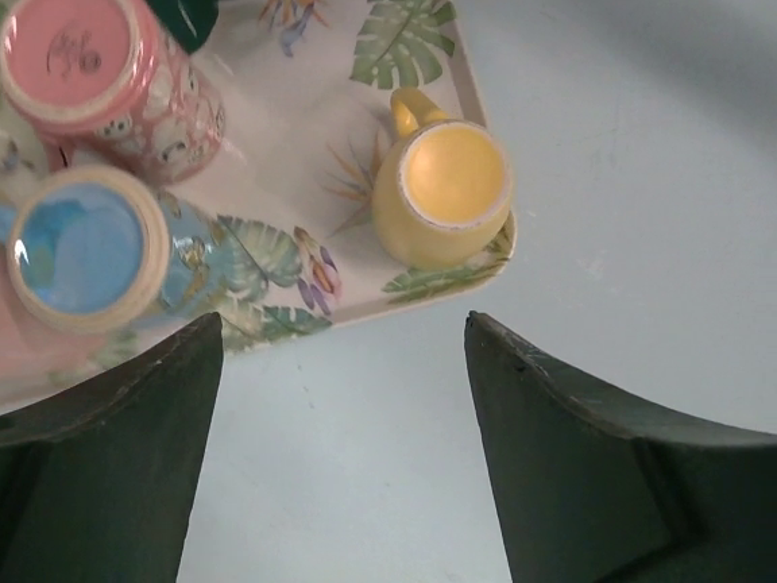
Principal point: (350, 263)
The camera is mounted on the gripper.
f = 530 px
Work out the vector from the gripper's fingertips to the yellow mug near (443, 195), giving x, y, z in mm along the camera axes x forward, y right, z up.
(109, 47, 51)
